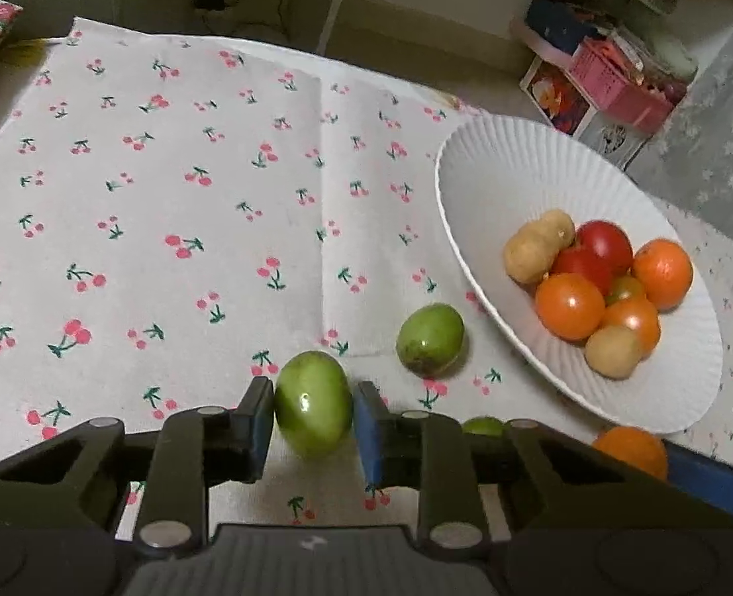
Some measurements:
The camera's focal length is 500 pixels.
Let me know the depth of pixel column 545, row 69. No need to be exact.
1218mm
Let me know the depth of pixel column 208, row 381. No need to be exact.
178mm
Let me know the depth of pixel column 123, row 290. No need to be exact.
184mm
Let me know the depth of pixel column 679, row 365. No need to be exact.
240mm
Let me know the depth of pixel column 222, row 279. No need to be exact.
205mm
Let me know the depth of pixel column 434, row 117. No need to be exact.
336mm
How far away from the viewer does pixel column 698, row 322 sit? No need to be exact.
263mm
